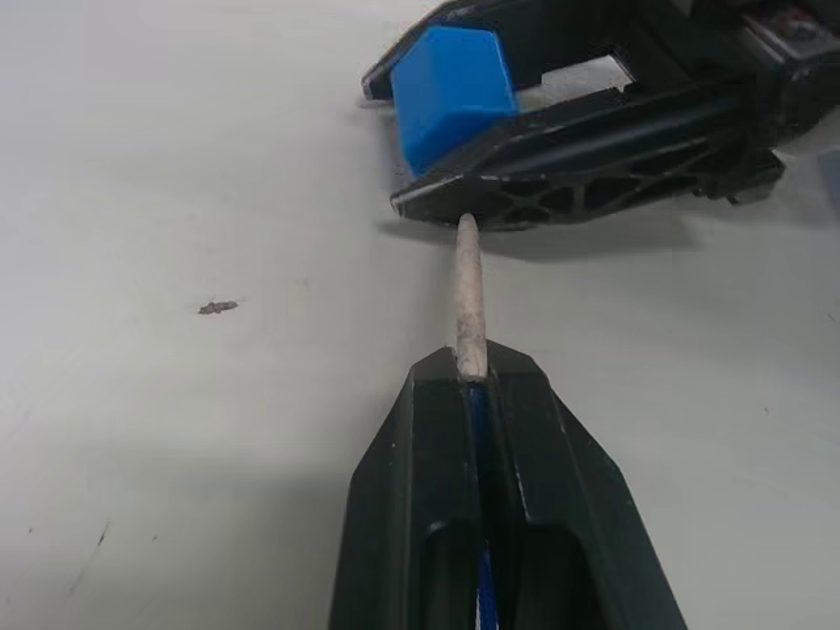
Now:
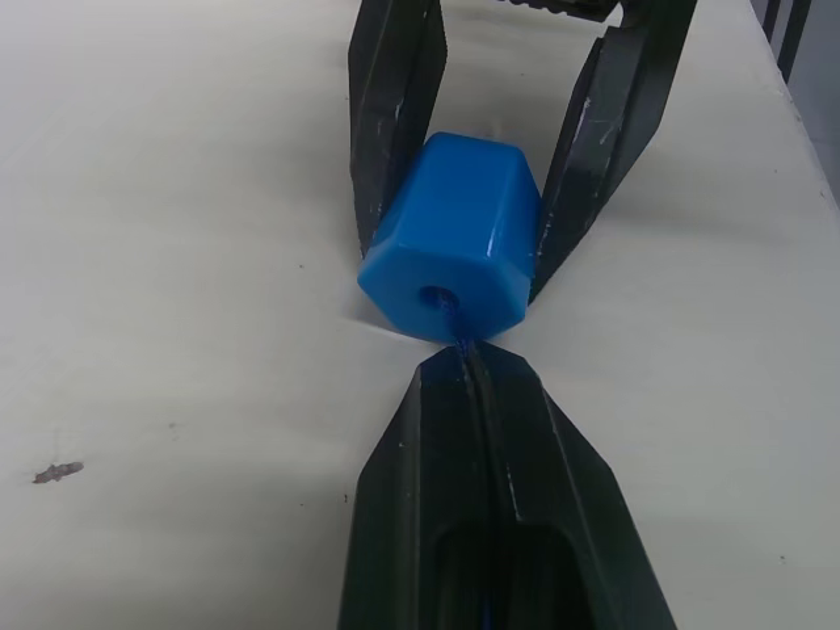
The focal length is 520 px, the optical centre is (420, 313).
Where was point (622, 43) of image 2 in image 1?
moved
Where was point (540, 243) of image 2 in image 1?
moved
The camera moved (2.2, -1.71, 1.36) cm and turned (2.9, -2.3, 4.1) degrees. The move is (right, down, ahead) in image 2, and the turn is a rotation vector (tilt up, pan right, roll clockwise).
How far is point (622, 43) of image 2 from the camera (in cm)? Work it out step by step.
In image 1: it moved, so can't triangulate
Estimated depth: about 9.4 cm
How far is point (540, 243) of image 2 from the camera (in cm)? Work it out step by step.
In image 1: it moved, so can't triangulate
Estimated depth: about 9.9 cm
